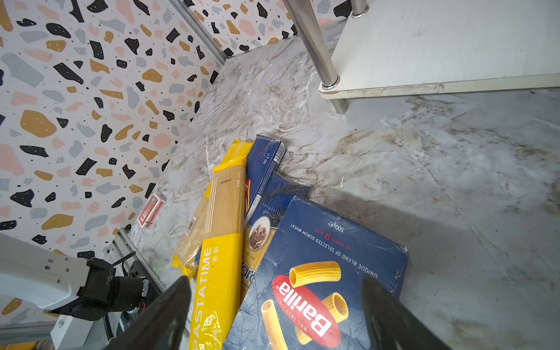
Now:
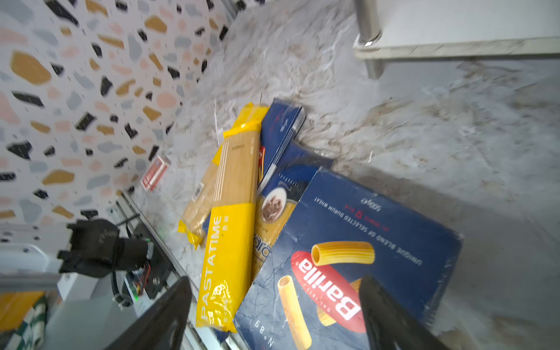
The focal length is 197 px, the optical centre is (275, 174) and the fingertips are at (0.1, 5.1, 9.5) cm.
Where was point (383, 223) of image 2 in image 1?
[346, 243]
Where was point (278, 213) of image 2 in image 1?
[263, 241]
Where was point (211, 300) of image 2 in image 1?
[202, 332]
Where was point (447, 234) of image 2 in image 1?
[395, 248]
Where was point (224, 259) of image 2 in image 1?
[214, 290]
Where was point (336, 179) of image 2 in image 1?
[307, 205]
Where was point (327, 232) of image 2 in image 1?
[302, 254]
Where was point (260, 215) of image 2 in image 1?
[247, 244]
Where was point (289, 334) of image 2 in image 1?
out of view
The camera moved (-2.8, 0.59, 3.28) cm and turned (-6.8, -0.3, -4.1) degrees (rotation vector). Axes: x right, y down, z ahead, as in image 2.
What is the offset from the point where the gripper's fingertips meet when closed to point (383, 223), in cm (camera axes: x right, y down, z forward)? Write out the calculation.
Match in image 1: (346, 243)
Lens distortion: small
With the camera's turn undone = (346, 243) rotated by (6.8, 0.3, 4.1) degrees = (341, 223)
Parallax in x = 341 − 383 = -42 px
Pixels from centre = 341 − 275 = 66 px
Depth = (focal length × move right − pixels from centre × move ahead) / parallax = (197 × (-2.8) − 66 × 3.28) / (-42) = (-551.6 − 216.48) / (-42) = -768.08 / (-42) = 18.3 cm
Right of the camera ≈ 10.0 cm
Down from the camera ≈ 4.3 cm
Offset = (right, down, depth) − fingertips = (10.0, 4.3, 18.3) − (0.1, 5.1, 9.5) = (9.9, -0.8, 8.8) cm
Would closing now pinch that exact spot? no
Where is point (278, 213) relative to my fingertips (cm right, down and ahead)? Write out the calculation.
Match in image 1: (263, 241)
Lens distortion: small
With the camera's turn undone = (263, 241) rotated by (6.8, 0.3, 4.1) degrees = (261, 215)
Parallax in x = 261 − 278 = -17 px
Pixels from centre = 261 − 275 = -14 px
Depth = (focal length × move right − pixels from centre × move ahead) / parallax = (197 × (-2.8) − (-14) × 3.28) / (-17) = (-551.6 − (-45.92)) / (-17) = -505.68 / (-17) = 29.7 cm
Right of the camera ≈ 0.5 cm
Down from the camera ≈ 5.6 cm
Offset = (right, down, depth) − fingertips = (0.5, 5.6, 29.7) − (0.1, 5.1, 9.5) = (0.4, 0.5, 20.2) cm
Would closing now pinch that exact spot? no
